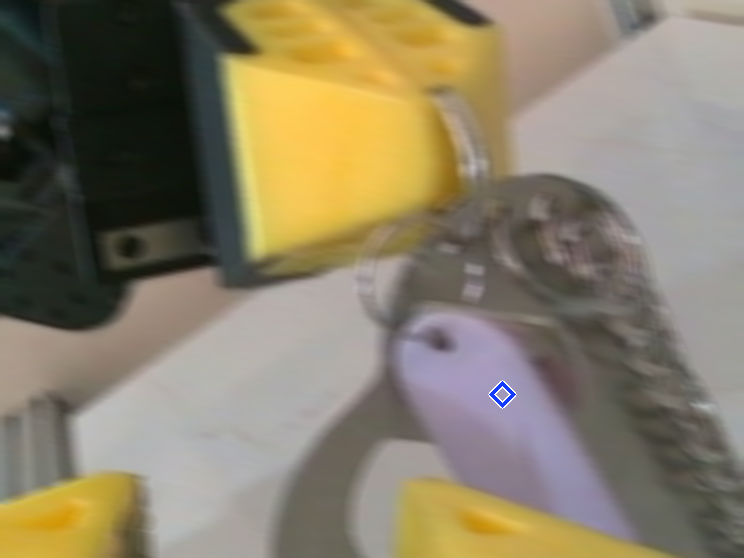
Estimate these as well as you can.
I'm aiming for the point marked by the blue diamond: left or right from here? Relative to my fingers, the point marked by the blue diamond is on my right.
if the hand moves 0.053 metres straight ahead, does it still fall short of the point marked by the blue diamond no
